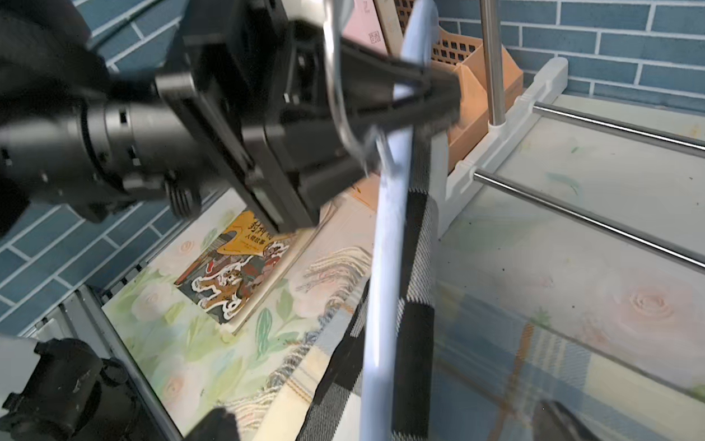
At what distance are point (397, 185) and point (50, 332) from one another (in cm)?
71.8

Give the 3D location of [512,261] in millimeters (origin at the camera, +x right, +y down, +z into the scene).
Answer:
(199, 48, 459)

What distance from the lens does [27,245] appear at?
632mm

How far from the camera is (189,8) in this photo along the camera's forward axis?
0.465ft

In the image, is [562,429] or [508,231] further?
[508,231]

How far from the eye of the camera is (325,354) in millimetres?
451

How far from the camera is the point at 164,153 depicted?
0.167m

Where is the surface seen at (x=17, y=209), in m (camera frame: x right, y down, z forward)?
(-0.159, -0.006, 0.190)

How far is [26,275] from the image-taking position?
646 mm

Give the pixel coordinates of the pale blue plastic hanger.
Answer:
(388, 256)

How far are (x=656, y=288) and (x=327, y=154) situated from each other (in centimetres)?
41.9

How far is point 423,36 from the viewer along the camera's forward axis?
18.3 cm

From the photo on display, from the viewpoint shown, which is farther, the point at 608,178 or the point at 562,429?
the point at 608,178

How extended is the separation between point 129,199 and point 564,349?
1.274ft

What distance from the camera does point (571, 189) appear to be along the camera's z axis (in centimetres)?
49.6

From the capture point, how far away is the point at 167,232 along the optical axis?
783 mm

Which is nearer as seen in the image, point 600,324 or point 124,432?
point 600,324

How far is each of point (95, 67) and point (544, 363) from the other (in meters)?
0.409
